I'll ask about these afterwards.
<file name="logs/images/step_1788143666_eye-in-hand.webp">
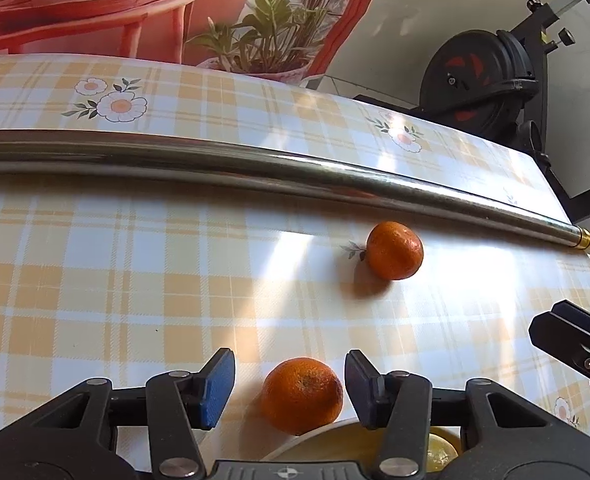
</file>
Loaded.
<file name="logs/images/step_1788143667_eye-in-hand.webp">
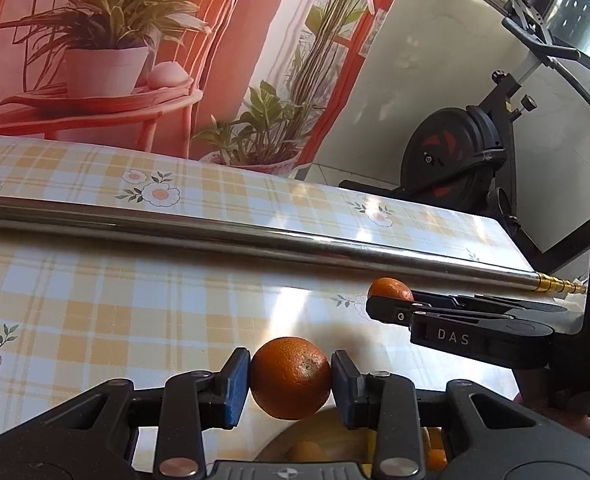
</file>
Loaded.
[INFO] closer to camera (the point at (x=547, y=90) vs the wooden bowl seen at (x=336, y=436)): wooden bowl seen at (x=336, y=436)
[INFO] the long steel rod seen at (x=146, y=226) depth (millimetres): 279
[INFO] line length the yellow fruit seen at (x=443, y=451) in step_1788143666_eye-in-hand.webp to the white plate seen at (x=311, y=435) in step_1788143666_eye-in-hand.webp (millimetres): 62
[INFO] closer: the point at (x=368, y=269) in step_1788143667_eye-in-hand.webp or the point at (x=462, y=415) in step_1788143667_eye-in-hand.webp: point at (x=462, y=415) in step_1788143667_eye-in-hand.webp
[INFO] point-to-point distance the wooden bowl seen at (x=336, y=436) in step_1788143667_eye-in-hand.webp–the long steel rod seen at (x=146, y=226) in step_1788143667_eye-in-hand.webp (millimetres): 209
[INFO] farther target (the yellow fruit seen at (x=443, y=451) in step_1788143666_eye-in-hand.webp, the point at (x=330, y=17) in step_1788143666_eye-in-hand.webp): point at (x=330, y=17) in step_1788143666_eye-in-hand.webp
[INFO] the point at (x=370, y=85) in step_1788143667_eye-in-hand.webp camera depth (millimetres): 1358
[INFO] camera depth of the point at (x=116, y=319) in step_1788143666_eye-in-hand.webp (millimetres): 166
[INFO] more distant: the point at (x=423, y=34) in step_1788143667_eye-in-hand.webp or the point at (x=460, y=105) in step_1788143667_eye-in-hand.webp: point at (x=460, y=105) in step_1788143667_eye-in-hand.webp
